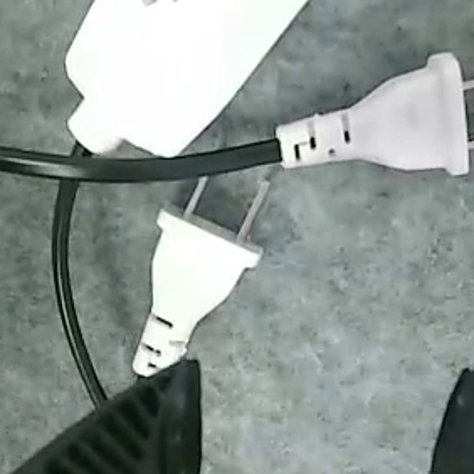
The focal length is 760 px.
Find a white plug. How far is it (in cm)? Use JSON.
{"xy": [409, 126], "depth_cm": 15.7}
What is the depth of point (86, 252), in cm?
18.1
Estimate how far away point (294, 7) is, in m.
0.142
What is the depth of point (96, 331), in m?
0.187
